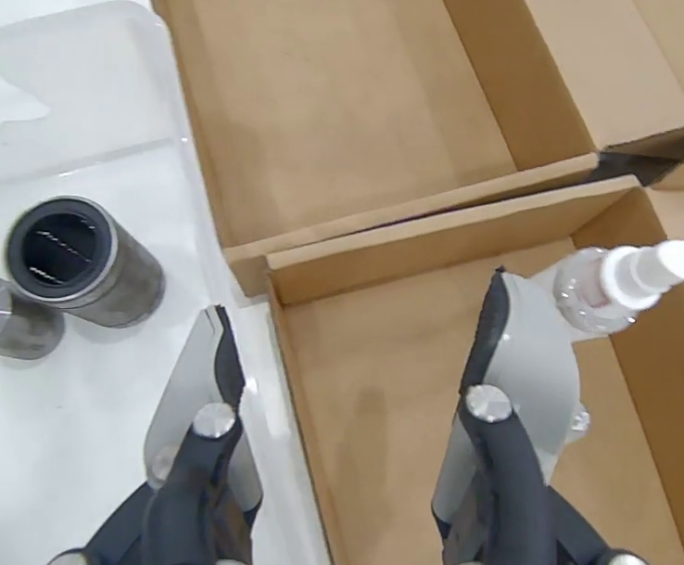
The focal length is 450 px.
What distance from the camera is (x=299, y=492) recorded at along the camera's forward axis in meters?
0.248

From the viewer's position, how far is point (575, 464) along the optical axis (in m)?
0.257

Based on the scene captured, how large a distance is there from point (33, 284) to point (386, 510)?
0.694 ft

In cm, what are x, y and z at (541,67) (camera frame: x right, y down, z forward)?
(12.1, -13.2, 26.5)

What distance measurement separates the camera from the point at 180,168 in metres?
0.297

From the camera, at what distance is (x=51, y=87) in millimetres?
237

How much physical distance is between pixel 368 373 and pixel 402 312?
4.4 cm

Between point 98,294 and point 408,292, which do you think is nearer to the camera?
point 98,294

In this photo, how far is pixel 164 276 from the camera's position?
0.276 m

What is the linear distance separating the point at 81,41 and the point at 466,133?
232 mm

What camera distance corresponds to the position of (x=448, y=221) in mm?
224

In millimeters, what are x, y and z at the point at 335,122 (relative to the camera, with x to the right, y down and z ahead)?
(-5, -109, 310)

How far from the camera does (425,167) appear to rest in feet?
1.000

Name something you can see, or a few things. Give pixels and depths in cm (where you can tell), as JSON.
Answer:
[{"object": "dark metal cylinder", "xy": [85, 271]}, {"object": "clear tub", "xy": [70, 18]}, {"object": "white spray bottle", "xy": [618, 278], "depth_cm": 16.4}]

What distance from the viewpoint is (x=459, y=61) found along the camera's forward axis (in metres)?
0.330

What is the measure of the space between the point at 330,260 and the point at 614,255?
127 millimetres

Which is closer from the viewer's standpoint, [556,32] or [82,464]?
[82,464]

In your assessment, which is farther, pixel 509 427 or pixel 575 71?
pixel 575 71
